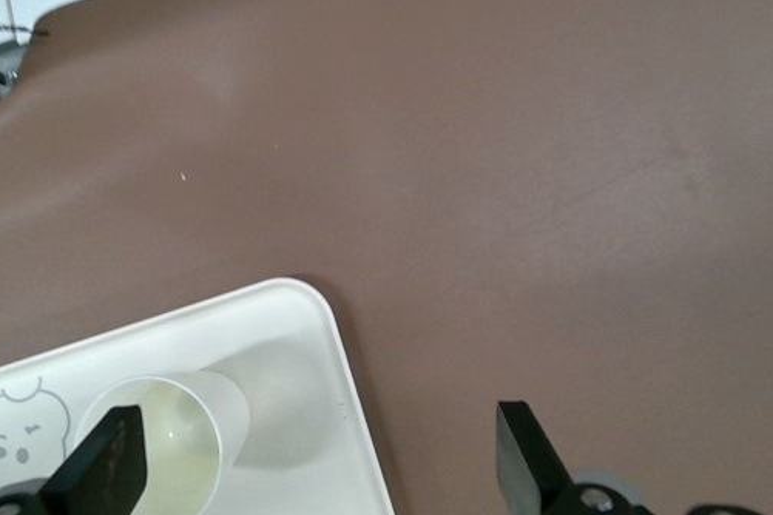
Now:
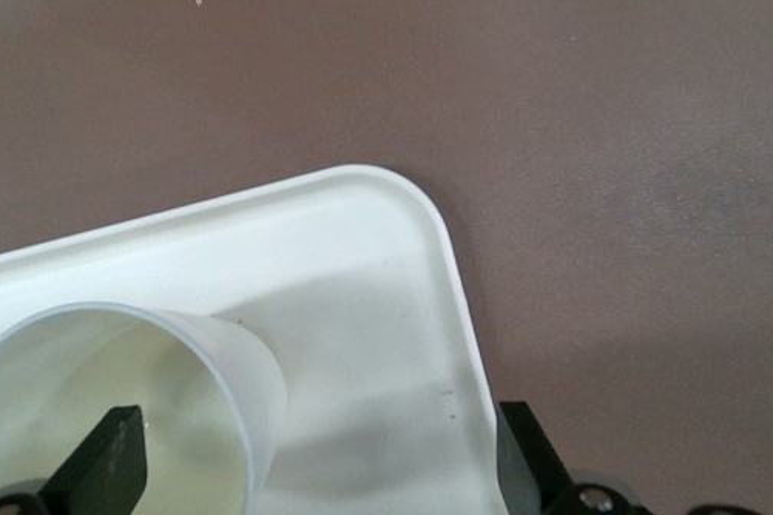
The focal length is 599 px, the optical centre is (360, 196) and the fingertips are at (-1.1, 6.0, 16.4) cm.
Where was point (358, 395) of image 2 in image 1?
[290, 409]
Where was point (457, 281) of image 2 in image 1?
[339, 343]
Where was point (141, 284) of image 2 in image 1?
[158, 354]
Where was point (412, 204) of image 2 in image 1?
[313, 299]
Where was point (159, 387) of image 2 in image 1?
[179, 415]
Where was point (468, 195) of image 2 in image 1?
[348, 287]
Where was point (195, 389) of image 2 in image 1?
[196, 413]
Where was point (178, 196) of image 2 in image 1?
[177, 300]
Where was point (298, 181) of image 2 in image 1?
[246, 289]
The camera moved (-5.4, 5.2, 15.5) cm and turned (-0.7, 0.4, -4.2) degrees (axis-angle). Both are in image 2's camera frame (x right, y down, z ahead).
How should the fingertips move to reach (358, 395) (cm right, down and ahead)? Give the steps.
In image 1: (290, 409)
Lens distortion: small
With the camera's turn undone = (290, 409) rotated by (0.7, -0.4, 4.2) degrees = (271, 395)
Shift in x = 271 − 358 = -87 px
Pixels from centre = 271 − 360 = -89 px
Depth = (focal length × move right − pixels from centre × move ahead) ÷ shift = (599 × (-5.4) − (-89) × 15.5) ÷ (-87) = (-3234.6 − (-1379.5)) ÷ (-87) = -1855.1 ÷ (-87) = 21.3 cm
Right of the camera = (x − centre x) × depth ÷ focal length = (358 − 360) × 21.3 ÷ 599 = -0.1 cm
Down from the camera = (y − centre y) × depth ÷ focal length = (395 − 196) × 21.3 ÷ 599 = 7.1 cm
Offset = (right, down, depth) − fingertips = (-0.1, 7.1, 21.3) − (-1.1, 6.0, 16.4) = (1.0, 1.1, 4.9) cm
Would the fingertips close on that exact spot? no
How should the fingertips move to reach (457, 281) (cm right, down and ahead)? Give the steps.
In image 1: (339, 343)
Lens distortion: small
With the camera's turn undone = (339, 343) rotated by (0.7, -0.4, 4.2) degrees = (324, 333)
Shift in x = 324 − 457 = -133 px
Pixels from centre = 324 − 360 = -36 px
Depth = (focal length × move right − pixels from centre × move ahead) ÷ shift = (599 × (-5.4) − (-36) × 15.5) ÷ (-133) = (-3234.6 − (-558)) ÷ (-133) = -2676.6 ÷ (-133) = 20.1 cm
Right of the camera = (x − centre x) × depth ÷ focal length = (457 − 360) × 20.1 ÷ 599 = 3.3 cm
Down from the camera = (y − centre y) × depth ÷ focal length = (281 − 196) × 20.1 ÷ 599 = 2.9 cm
Offset = (right, down, depth) − fingertips = (3.3, 2.9, 20.1) − (-1.1, 6.0, 16.4) = (4.4, -3.1, 3.7) cm
Would the fingertips close on that exact spot? no
